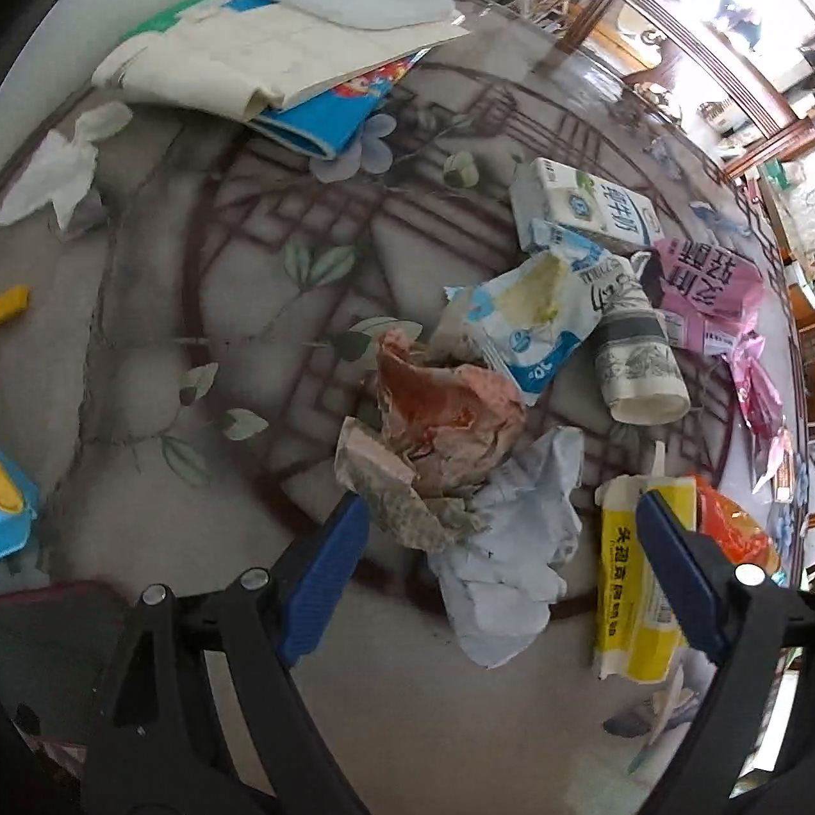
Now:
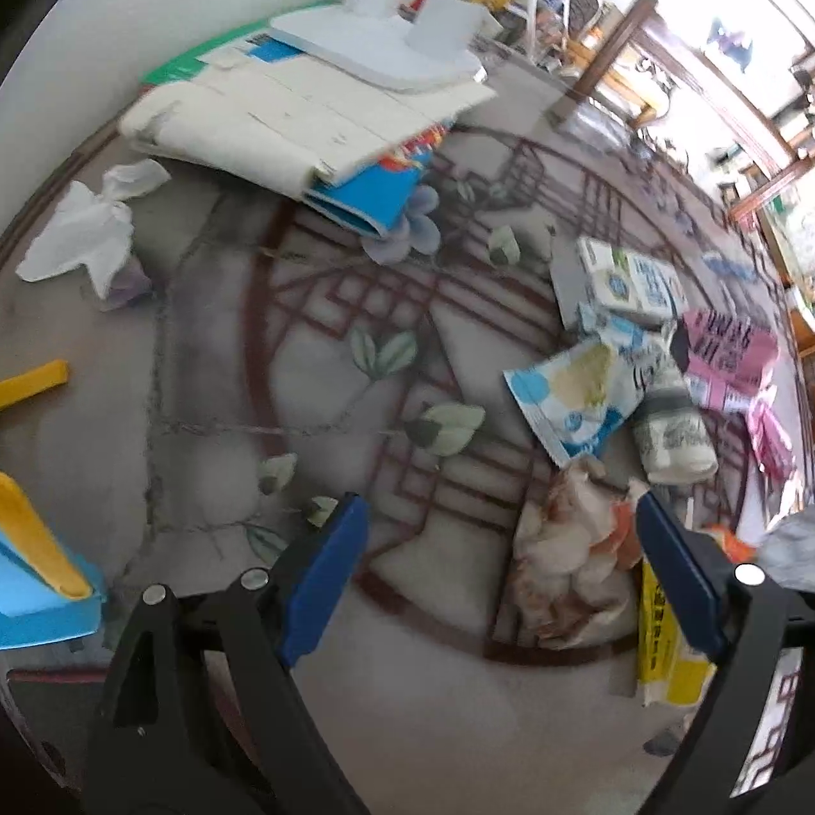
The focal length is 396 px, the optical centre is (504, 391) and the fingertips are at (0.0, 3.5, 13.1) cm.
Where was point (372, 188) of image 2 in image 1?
[322, 112]
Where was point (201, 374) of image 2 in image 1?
[140, 290]
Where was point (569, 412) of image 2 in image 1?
[514, 330]
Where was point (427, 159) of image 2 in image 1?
[386, 88]
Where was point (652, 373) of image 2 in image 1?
[612, 293]
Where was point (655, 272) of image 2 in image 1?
[626, 199]
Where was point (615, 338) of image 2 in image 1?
[568, 251]
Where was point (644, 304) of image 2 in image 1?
[610, 227]
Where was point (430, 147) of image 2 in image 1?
[391, 78]
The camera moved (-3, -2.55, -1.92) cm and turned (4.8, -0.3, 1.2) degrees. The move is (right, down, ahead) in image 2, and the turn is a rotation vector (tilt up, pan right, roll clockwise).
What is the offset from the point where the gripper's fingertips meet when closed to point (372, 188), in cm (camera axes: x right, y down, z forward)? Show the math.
Match in image 1: (322, 112)
Lens distortion: too large to triangulate
Depth ≈ 20.3 cm
Right of the camera ≈ -7.8 cm
Down from the camera ≈ -12.0 cm
From the fingertips = (right, down, depth) - fingertips = (-7.8, -12.0, 20.3) - (0.0, 3.5, 13.1) = (-7.8, -15.5, 7.2) cm
Between the fingers? no
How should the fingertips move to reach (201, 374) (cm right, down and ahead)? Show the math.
Match in image 1: (140, 290)
Lens distortion: too large to triangulate
Depth ≈ 14.4 cm
Right of the camera ≈ -14.1 cm
Down from the camera ≈ -0.8 cm
From the fingertips = (right, down, depth) - fingertips = (-14.1, -0.8, 14.4) - (0.0, 3.5, 13.1) = (-14.1, -4.3, 1.3) cm
Between the fingers? no
